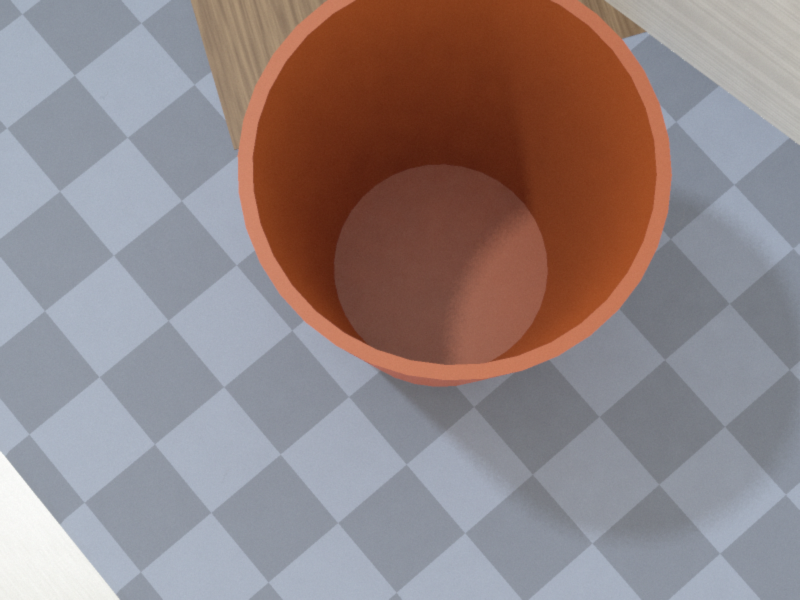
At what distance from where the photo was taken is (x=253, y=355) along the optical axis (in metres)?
0.411

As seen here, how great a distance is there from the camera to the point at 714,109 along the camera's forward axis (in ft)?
1.392

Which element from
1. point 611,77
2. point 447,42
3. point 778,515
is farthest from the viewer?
point 778,515

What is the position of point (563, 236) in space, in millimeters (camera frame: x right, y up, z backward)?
(40, 16, -395)

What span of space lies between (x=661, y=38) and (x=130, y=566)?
0.195 meters

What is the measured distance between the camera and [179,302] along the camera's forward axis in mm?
413

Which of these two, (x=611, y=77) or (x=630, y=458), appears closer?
(x=611, y=77)

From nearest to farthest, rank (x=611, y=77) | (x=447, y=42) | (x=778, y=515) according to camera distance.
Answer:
(x=611, y=77), (x=447, y=42), (x=778, y=515)

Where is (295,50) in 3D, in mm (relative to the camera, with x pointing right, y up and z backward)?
(-21, 51, -325)

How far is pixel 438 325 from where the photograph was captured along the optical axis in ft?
1.339

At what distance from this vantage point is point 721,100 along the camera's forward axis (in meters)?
0.425

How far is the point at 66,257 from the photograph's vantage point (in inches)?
16.36

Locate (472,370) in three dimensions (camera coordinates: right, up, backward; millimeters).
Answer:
(14, -14, -312)

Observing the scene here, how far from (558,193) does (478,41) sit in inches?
2.07

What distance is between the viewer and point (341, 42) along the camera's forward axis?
33.9 cm

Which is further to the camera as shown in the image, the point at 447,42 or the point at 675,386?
the point at 675,386

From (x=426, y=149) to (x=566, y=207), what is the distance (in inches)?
1.66

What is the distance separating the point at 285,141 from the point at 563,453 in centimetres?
11.7

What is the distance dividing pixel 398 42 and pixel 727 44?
97 mm

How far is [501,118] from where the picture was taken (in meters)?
0.384

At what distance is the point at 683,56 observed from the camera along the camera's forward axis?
426 millimetres

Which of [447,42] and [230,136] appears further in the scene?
[230,136]

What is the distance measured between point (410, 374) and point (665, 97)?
0.489 ft
